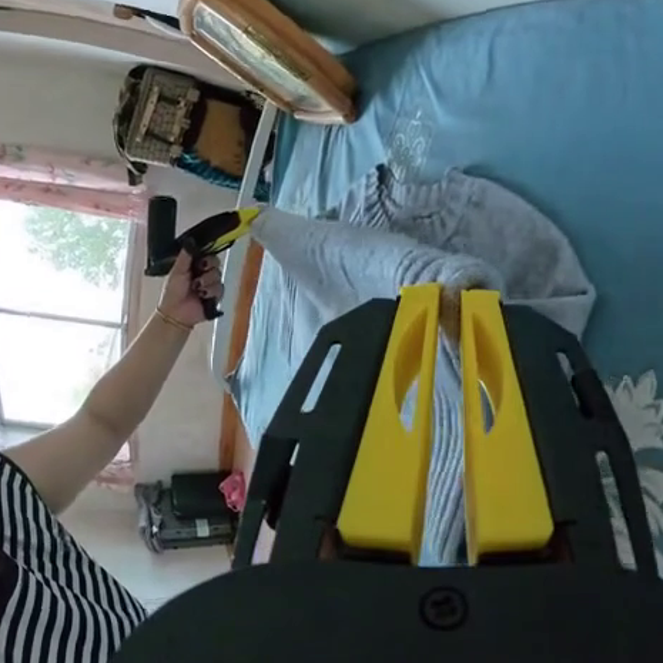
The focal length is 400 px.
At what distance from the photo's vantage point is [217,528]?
3.743 meters

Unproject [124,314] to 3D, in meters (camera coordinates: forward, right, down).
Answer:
(3.287, -1.782, -0.117)

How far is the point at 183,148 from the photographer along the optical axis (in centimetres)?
208.1

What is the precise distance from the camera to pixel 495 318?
0.317 feet

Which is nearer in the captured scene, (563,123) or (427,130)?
(563,123)

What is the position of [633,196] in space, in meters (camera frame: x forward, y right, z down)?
(0.205, 0.200, -0.092)

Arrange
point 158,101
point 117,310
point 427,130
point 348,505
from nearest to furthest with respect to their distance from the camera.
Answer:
point 348,505
point 427,130
point 158,101
point 117,310

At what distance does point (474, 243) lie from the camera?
0.335 m

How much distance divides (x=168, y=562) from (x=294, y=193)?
4080mm

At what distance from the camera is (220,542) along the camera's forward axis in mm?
3813

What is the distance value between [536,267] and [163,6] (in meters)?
0.962

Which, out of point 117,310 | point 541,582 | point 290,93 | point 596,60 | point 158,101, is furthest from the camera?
point 117,310

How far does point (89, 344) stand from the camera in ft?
11.246

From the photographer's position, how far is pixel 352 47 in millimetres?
658

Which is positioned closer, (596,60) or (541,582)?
(541,582)

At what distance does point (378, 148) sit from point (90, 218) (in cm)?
308.4

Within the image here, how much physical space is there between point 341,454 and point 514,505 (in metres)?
0.033

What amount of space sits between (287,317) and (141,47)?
1616mm

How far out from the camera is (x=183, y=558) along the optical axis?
368.6 centimetres

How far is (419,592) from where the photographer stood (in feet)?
0.158

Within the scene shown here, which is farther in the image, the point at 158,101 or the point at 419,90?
the point at 158,101

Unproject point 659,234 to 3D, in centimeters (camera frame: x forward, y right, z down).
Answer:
(18.9, 20.5, -6.1)

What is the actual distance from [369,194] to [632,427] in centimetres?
43.7
